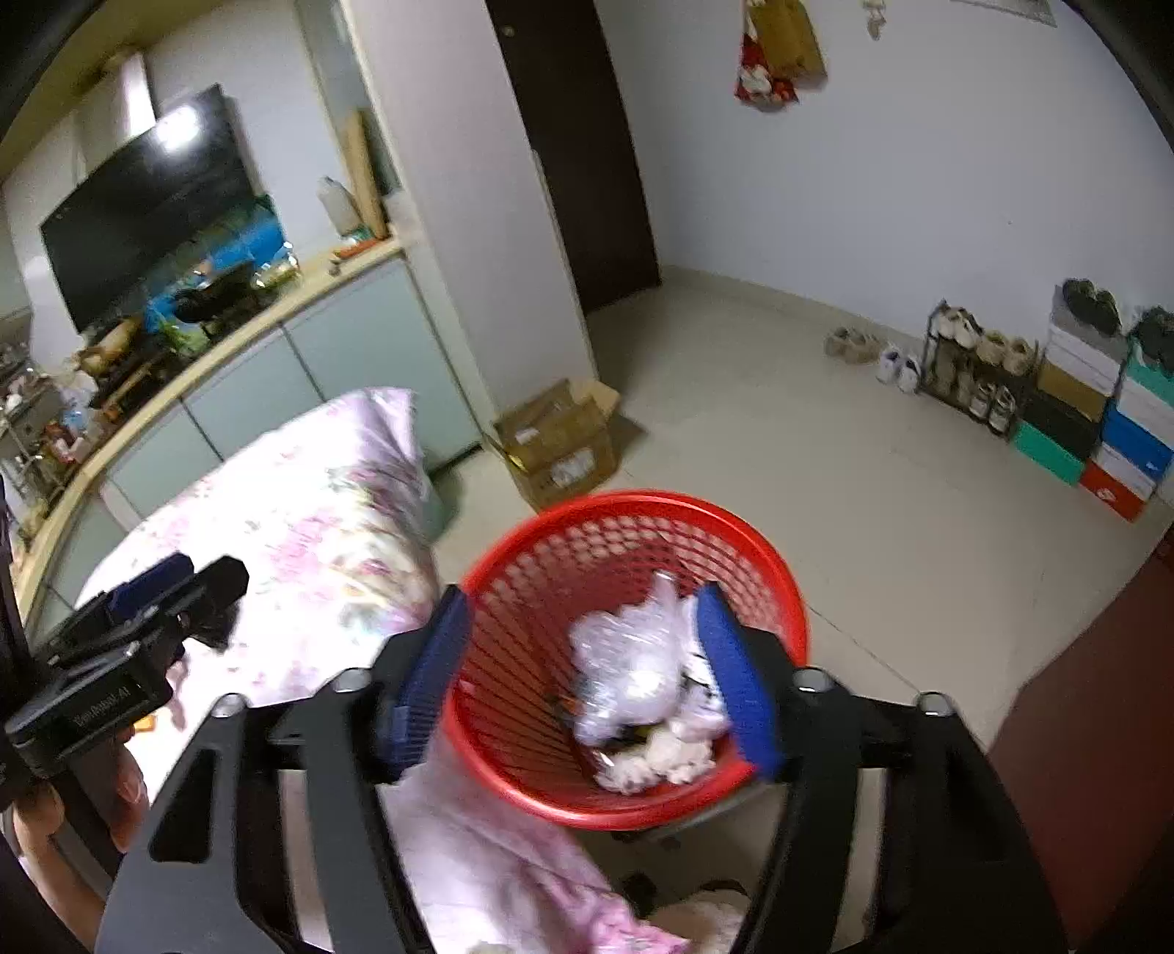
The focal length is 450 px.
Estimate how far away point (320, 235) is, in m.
1.27
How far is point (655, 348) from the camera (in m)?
1.77
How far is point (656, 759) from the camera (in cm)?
28.2
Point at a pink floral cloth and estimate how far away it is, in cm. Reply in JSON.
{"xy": [320, 505], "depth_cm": 34.9}
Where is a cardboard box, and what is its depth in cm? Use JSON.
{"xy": [556, 448], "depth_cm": 112.9}
